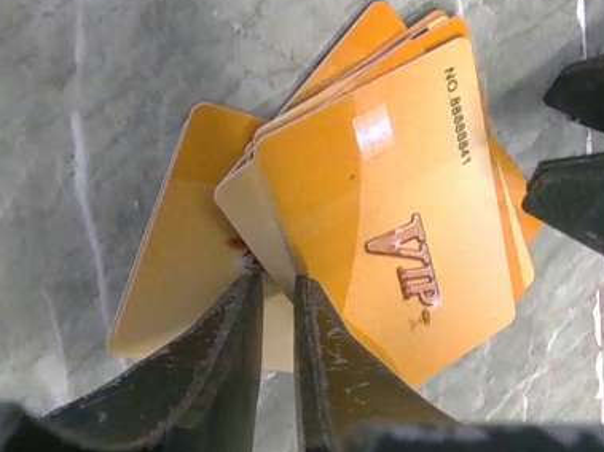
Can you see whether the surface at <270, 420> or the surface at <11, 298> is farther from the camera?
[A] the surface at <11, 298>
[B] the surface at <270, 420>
[B] the surface at <270, 420>
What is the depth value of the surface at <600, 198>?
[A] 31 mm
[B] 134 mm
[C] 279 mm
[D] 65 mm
[B] 134 mm
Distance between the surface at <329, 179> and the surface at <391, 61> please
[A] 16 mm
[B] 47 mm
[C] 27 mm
[C] 27 mm
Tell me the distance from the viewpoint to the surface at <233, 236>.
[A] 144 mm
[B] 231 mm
[A] 144 mm
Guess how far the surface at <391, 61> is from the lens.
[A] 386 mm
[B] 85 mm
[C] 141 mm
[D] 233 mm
[C] 141 mm
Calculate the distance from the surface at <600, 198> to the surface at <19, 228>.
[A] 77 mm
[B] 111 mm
[B] 111 mm
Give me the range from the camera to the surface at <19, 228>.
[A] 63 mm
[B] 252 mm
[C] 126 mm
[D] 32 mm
[C] 126 mm
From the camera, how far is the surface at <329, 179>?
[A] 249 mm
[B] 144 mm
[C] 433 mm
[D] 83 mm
[B] 144 mm
